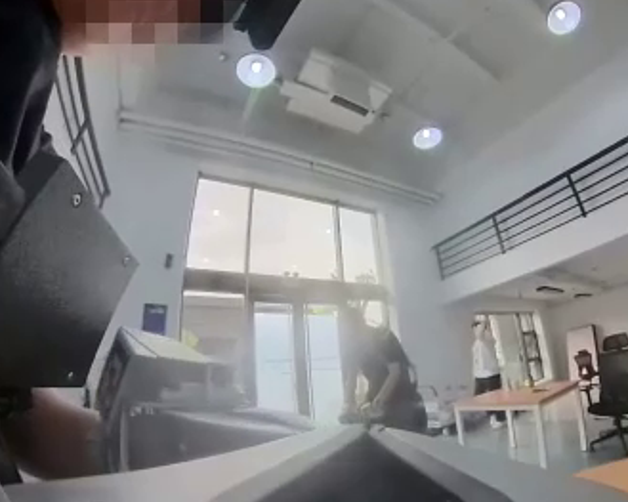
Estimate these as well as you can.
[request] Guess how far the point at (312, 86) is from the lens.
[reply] Looking through the camera, the point at (312, 86) is about 516.4 centimeters away.
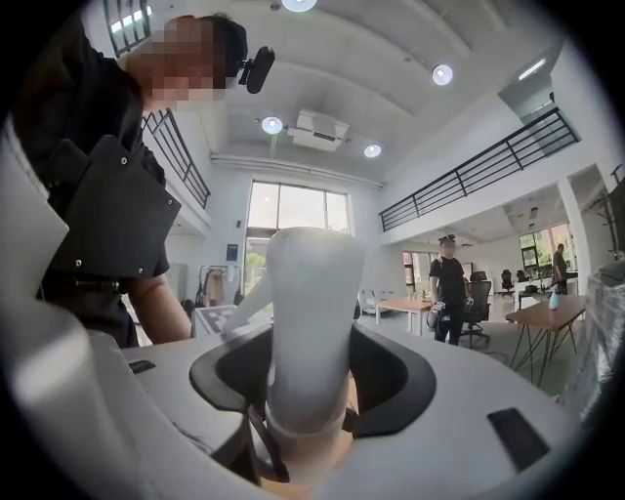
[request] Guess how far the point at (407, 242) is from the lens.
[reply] Looking through the camera, the point at (407, 242) is about 685.0 centimeters away.
